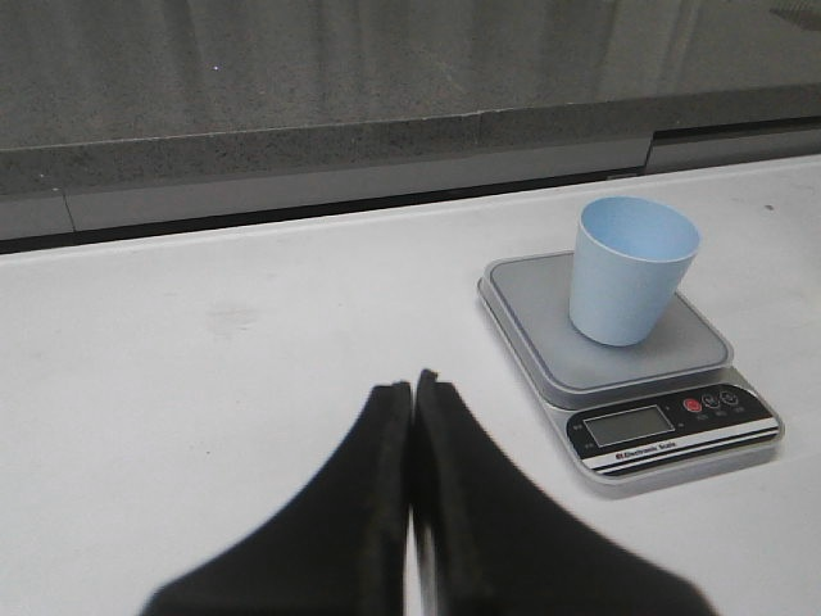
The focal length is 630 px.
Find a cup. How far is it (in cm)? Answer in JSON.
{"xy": [636, 244], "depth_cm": 44.2}
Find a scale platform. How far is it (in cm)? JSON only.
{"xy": [662, 404], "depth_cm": 41.7}
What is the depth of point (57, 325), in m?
0.48
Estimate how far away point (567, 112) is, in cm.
62.6
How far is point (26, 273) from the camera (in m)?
0.53
